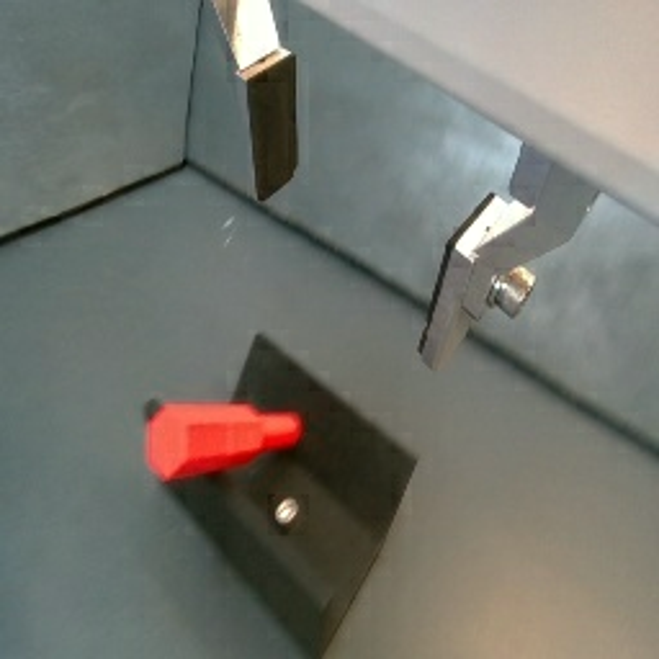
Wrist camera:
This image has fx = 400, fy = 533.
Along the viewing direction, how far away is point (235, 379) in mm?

Around 294 millimetres

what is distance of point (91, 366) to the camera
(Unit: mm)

Around 290 millimetres

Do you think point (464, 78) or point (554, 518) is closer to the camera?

Point (464, 78)

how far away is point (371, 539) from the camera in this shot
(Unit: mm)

Around 220 millimetres

